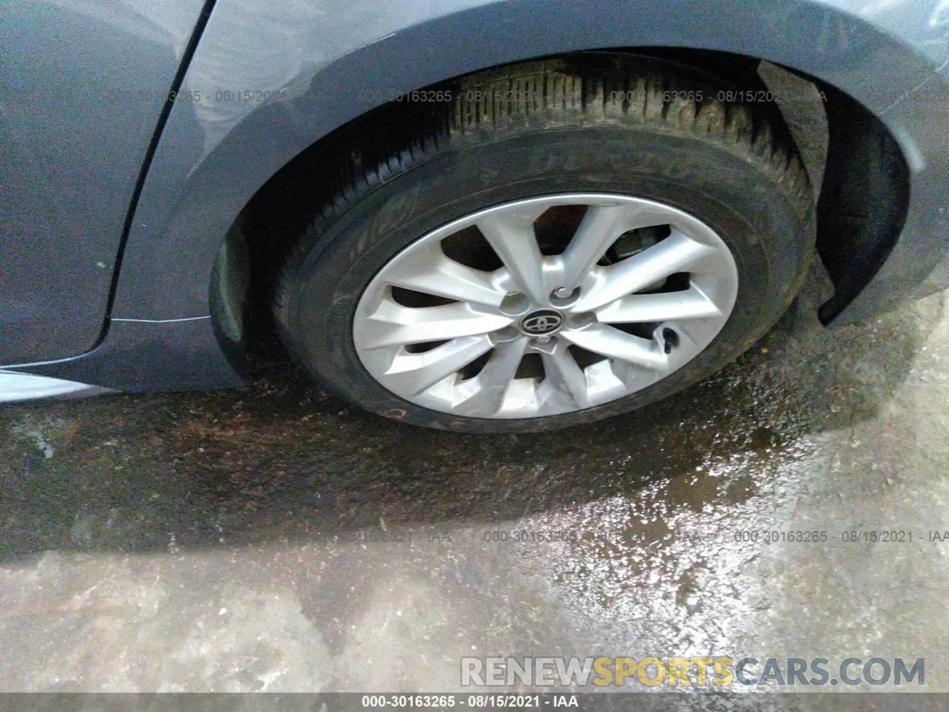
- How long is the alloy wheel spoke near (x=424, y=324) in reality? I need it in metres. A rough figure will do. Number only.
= 0.18
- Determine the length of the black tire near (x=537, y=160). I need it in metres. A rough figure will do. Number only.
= 0.52
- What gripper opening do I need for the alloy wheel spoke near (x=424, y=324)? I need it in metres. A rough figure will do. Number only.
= 0.04
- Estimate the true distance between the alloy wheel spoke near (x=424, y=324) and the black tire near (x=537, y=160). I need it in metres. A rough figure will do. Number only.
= 0.26
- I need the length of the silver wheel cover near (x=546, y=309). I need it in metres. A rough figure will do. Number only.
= 0.46
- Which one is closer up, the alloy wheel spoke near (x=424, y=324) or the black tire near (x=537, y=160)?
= black tire
